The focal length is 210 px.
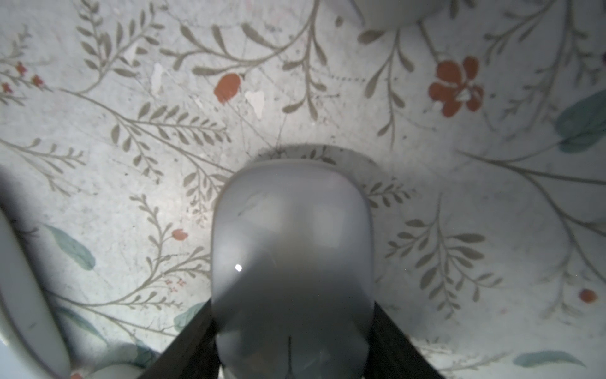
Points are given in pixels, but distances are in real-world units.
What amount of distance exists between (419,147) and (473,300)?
0.232ft

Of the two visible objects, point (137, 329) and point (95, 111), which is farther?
point (137, 329)

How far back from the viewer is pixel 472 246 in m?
0.087

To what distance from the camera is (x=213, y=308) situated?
75mm

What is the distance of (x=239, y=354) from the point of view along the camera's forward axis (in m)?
0.074

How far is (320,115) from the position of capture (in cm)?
7.7

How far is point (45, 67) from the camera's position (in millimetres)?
77

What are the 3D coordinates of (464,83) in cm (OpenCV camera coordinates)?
(5.8, -3.3, 7.2)

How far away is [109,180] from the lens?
3.42 inches

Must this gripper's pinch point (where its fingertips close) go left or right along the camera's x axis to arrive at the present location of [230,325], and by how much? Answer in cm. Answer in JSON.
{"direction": "left", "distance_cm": 2.2}

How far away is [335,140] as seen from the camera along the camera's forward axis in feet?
0.259

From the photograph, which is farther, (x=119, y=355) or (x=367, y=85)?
(x=119, y=355)

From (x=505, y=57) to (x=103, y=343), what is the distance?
207 mm

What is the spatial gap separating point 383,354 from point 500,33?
10.5cm

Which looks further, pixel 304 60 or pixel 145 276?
pixel 145 276

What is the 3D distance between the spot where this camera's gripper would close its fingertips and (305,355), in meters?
0.023

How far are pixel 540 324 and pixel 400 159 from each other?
99mm

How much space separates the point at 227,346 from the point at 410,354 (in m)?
0.061

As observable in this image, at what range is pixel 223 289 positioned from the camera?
7.2 cm

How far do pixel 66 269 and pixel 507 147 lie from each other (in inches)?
7.53

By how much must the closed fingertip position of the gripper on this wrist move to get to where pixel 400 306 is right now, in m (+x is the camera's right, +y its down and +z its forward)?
(0.048, 0.000, 0.001)

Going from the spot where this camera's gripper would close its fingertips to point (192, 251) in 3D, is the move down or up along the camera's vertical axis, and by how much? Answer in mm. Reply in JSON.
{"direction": "up", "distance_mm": 24}

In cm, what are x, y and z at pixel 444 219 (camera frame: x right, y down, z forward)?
(6.0, 1.2, 8.5)

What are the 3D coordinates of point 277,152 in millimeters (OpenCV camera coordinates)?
(-6, -12, 81)

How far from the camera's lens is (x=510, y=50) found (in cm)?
6.9
